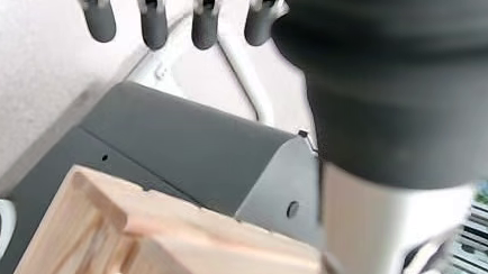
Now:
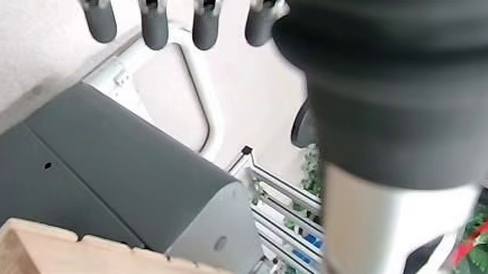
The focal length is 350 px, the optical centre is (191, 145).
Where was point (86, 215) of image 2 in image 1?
hidden
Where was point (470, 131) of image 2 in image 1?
on the gripper
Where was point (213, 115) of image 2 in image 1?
[257, 98]
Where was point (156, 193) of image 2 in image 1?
[214, 161]
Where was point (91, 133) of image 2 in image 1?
[140, 120]
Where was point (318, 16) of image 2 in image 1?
on the gripper
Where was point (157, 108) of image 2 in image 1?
[200, 99]
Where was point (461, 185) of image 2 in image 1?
on the gripper
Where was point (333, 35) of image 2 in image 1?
on the gripper
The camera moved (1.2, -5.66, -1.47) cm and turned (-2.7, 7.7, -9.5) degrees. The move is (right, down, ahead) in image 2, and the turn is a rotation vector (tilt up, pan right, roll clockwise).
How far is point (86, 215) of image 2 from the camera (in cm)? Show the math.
In image 1: hidden, so can't triangulate
Depth ~ 40.8 cm
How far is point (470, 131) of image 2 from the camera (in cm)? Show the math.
In image 1: it moves with the camera, so can't triangulate
Depth ~ 5.3 cm
